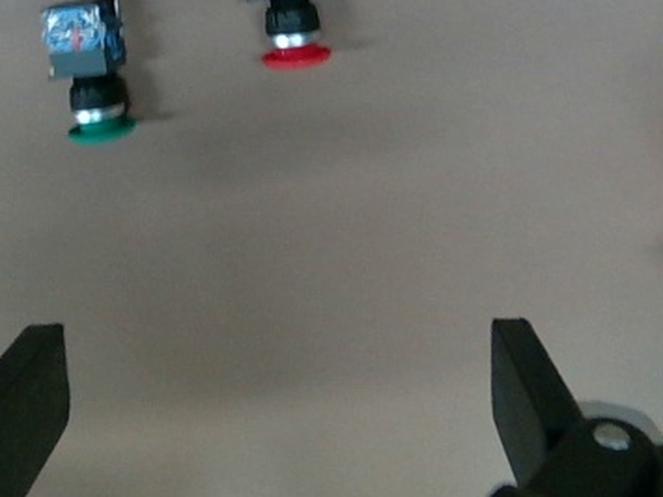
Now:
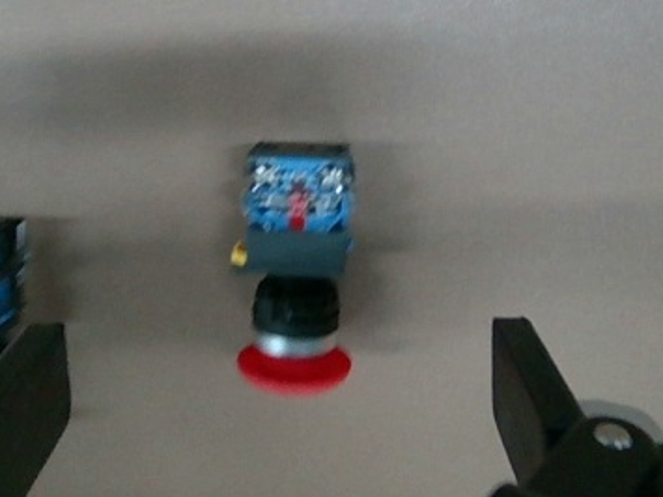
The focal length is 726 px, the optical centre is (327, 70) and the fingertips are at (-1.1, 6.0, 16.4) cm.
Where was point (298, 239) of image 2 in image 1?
out of view
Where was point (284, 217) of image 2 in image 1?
out of view
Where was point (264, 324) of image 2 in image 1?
[272, 29]
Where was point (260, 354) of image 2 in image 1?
[274, 48]
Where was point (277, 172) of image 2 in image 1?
out of view
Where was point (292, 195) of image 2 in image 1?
out of view
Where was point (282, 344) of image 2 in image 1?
[285, 39]
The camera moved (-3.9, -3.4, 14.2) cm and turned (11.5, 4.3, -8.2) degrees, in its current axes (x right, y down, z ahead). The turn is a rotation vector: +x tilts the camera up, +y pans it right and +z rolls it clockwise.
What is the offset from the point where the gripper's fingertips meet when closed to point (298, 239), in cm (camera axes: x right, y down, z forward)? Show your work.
In image 1: out of view, so can't triangulate
Depth ≈ 23.2 cm
Right of the camera = (x − centre x) × depth / focal length = (298 − 327) × 23.2 / 726 = -0.9 cm
Down from the camera = (y − centre y) × depth / focal length = (239 − 70) × 23.2 / 726 = 5.4 cm
Offset = (right, down, depth) − fingertips = (-0.9, 5.4, 23.2) − (-1.1, 6.0, 16.4) = (0.2, -0.6, 6.8) cm
Would closing now pinch that exact spot? no
